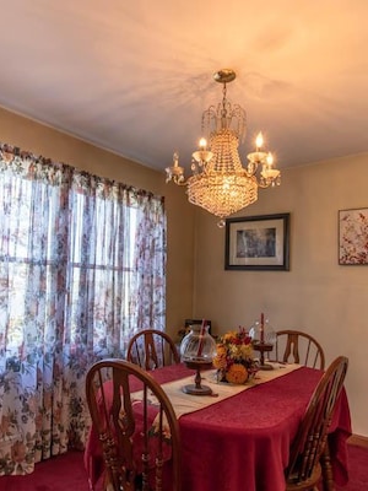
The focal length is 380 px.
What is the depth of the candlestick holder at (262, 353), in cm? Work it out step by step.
Endpoints: (262, 342), (262, 370)
Physical size ≈ 17.9 cm
Apparent size = 370 - 342 = 28 px
Depth = focal length × physical size / apparent size = 380 × 17.9 / 28 = 242.9 cm
